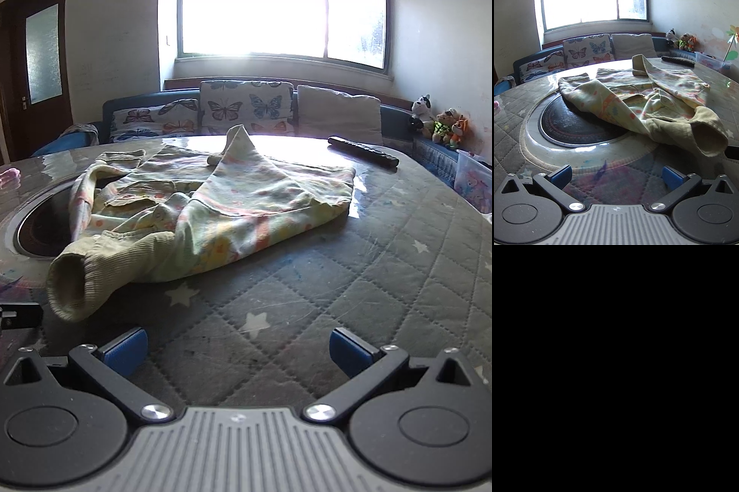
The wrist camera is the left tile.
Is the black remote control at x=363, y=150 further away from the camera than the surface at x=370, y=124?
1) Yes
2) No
2) No
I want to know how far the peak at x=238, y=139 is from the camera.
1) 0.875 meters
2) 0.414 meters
2) 0.414 meters
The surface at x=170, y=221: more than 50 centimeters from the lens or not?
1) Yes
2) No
2) No
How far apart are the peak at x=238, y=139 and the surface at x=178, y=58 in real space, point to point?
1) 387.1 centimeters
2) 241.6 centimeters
2) 241.6 centimeters
